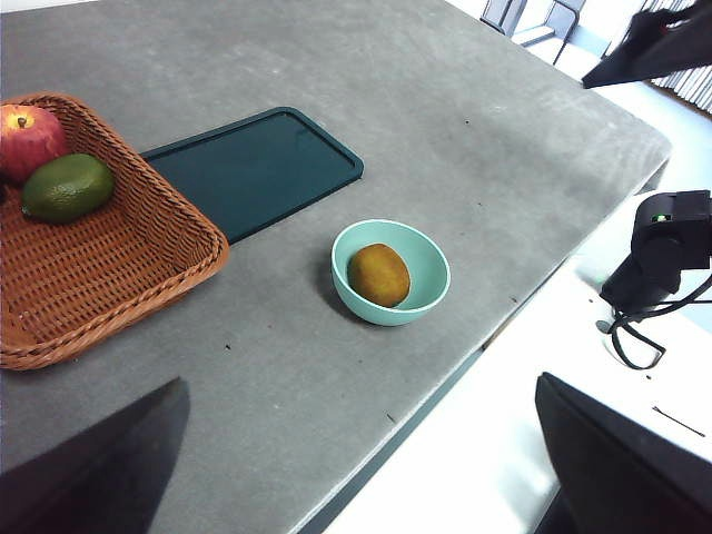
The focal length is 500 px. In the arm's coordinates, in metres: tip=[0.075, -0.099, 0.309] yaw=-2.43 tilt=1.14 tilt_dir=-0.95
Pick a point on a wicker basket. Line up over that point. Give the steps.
Wicker basket: at (101, 266)
Going straight down, the gripper lands: below the image
Gap right in the image ≈ -0.193 m
Gap up in the image ≈ 0.262 m
Image right, in the arm's axes = (cos(yaw), sin(yaw)) = (cos(-2.43), sin(-2.43)) = (-0.757, -0.653)
Image up, in the arm's axes = (-sin(yaw), cos(yaw)) = (0.653, -0.757)
Move = gap right × image right + gap up × image up = -0.193 × (-0.757, -0.653) + 0.262 × (0.653, -0.757) = (0.317, -0.072) m
Goal = tip + move = (0.075, -0.099) + (0.317, -0.072) = (0.392, -0.171) m
Length of the move = √(0.317² + (-0.072)²) = 0.325 m
Already lined up (within 0.02 m)? 0.325 ≥ 0.02, so no
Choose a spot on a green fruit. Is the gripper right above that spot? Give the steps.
Green fruit: at (68, 186)
Going straight down, the gripper lands: below the image
Gap right in the image ≈ -0.230 m
Gap up in the image ≈ 0.308 m
Image right, in the arm's axes = (cos(yaw), sin(yaw)) = (cos(-2.43), sin(-2.43)) = (-0.757, -0.653)
Image up, in the arm's axes = (-sin(yaw), cos(yaw)) = (0.653, -0.757)
Move = gap right × image right + gap up × image up = -0.230 × (-0.757, -0.653) + 0.308 × (0.653, -0.757) = (0.375, -0.083) m
Goal = tip + move = (0.075, -0.099) + (0.375, -0.083) = (0.450, -0.182) m
Length of the move = √(0.375² + (-0.083)²) = 0.384 m
Lined up (within 0.02 m)? 0.384 ≥ 0.02, so no
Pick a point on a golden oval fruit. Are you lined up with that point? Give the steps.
Golden oval fruit: at (378, 275)
Going straight down, the gripper lands: below the image
Gap right in the image ≈ 0.063 m
Gap up in the image ≈ 0.275 m
Image right, in the arm's axes = (cos(yaw), sin(yaw)) = (cos(-2.43), sin(-2.43)) = (-0.757, -0.653)
Image up, in the arm's axes = (-sin(yaw), cos(yaw)) = (0.653, -0.757)
Move = gap right × image right + gap up × image up = 0.063 × (-0.757, -0.653) + 0.275 × (0.653, -0.757) = (0.132, -0.249) m
Goal = tip + move = (0.075, -0.099) + (0.132, -0.249) = (0.207, -0.348) m
Length of the move = √(0.132² + (-0.249)²) = 0.282 m
Lined up (within 0.02 m)? 0.282 ≥ 0.02, so no
